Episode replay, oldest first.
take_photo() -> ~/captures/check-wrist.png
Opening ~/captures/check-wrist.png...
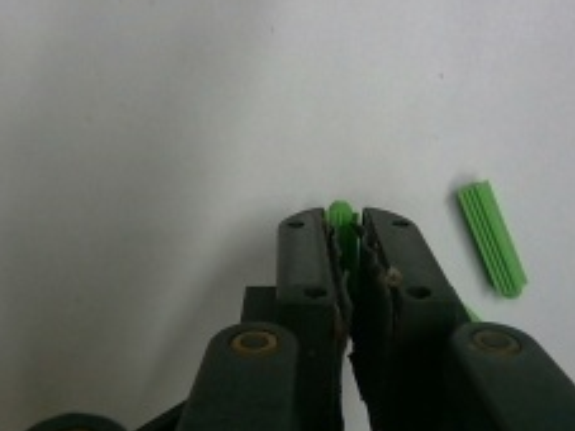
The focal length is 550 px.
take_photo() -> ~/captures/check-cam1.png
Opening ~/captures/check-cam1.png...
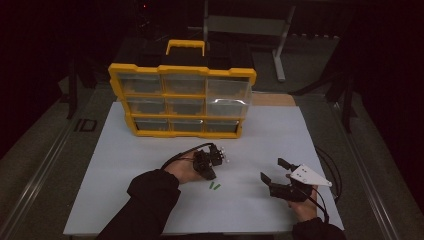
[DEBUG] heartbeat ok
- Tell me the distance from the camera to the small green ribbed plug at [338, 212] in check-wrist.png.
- 12 cm
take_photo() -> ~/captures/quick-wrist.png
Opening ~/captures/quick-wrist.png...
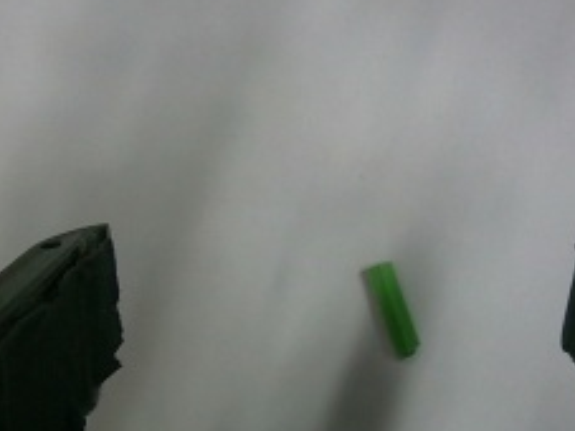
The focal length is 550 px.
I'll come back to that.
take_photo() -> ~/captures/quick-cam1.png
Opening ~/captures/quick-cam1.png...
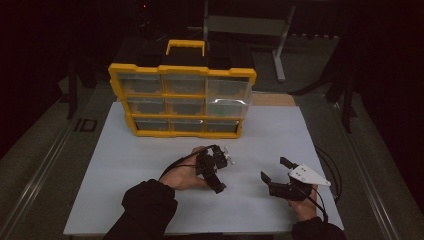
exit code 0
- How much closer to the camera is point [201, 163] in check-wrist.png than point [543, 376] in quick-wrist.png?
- 3 cm
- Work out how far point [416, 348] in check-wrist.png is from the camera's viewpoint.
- 7 cm
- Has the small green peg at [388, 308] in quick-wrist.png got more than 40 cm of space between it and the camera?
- no
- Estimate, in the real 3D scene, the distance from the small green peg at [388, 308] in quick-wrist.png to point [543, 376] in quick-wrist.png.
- 4 cm
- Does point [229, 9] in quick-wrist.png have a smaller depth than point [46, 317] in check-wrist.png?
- no
